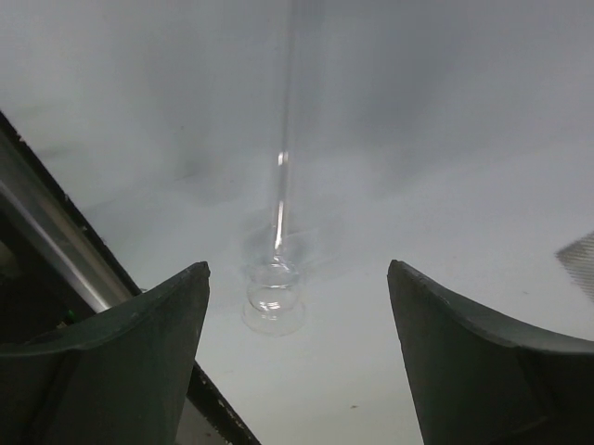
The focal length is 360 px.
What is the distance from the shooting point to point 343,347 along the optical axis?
0.787ft

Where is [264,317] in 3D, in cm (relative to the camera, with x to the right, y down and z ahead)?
(-2.2, 5.6, 21.9)

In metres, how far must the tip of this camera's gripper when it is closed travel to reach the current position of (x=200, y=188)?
0.06

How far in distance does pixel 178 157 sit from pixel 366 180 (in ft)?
0.27

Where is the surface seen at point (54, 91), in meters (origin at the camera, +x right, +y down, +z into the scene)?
(-0.094, -0.051, 0.137)

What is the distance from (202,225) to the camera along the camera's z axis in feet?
0.58

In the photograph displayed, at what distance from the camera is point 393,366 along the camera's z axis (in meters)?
0.26

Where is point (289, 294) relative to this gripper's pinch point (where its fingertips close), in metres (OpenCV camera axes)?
(-0.004, 0.022, 0.058)

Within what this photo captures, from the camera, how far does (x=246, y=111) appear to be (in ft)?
0.47

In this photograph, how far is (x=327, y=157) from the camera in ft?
0.52

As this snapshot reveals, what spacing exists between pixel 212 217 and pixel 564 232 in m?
0.18

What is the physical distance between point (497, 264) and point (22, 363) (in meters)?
0.21

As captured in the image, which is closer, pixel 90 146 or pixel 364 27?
pixel 364 27

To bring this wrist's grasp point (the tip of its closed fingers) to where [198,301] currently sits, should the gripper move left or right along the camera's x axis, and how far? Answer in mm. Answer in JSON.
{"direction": "left", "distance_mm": 36}

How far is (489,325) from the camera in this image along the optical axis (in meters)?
0.09

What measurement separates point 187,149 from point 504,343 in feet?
0.43

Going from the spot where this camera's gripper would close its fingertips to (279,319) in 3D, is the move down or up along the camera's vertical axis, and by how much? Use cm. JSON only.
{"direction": "down", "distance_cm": 3.9}

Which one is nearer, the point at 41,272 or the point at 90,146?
the point at 90,146

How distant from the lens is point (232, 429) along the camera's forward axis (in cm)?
30.9

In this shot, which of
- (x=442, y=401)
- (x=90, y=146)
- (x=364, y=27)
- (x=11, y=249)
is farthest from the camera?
(x=11, y=249)

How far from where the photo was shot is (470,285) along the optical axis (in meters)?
0.21

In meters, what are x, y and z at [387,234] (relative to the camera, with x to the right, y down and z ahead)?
(0.044, 0.004, 0.184)

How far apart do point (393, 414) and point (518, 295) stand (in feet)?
0.50

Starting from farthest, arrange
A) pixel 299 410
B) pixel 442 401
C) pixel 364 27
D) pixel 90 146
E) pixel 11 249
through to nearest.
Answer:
pixel 299 410 → pixel 11 249 → pixel 90 146 → pixel 364 27 → pixel 442 401

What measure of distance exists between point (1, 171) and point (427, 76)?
0.585ft

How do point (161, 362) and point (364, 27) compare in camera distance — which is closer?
point (161, 362)

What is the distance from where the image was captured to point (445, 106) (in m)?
0.15
